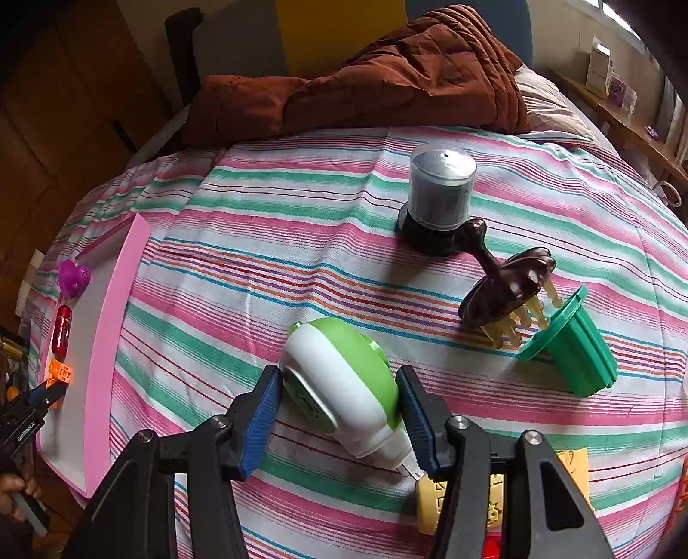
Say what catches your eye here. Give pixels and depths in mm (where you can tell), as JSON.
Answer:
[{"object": "striped bed", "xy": [301, 215], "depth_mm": 198}, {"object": "brown scalp brush", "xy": [508, 284], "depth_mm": 93}, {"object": "green cup", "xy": [572, 344]}, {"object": "grey shaker", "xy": [441, 194]}]

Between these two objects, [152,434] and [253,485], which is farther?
[253,485]

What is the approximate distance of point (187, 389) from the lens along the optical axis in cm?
15.3

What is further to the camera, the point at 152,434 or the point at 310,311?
the point at 310,311

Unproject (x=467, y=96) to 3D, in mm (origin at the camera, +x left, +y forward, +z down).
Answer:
(-119, 168, -188)

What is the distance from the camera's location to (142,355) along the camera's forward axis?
0.577 ft

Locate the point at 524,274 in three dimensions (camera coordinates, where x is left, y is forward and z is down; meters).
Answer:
(-0.077, 0.089, -0.010)

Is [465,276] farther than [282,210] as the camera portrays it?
No

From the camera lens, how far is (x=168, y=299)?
0.195 meters

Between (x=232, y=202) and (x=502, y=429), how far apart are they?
0.280 meters

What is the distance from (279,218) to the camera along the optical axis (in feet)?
0.664

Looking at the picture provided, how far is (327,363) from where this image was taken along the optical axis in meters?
0.098

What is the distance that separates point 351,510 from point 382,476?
27 millimetres

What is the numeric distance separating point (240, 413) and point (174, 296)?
0.165 metres

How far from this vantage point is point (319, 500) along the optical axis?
0.113 meters

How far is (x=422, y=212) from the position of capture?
0.141 meters

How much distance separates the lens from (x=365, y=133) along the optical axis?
233 mm

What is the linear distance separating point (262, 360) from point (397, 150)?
211 millimetres
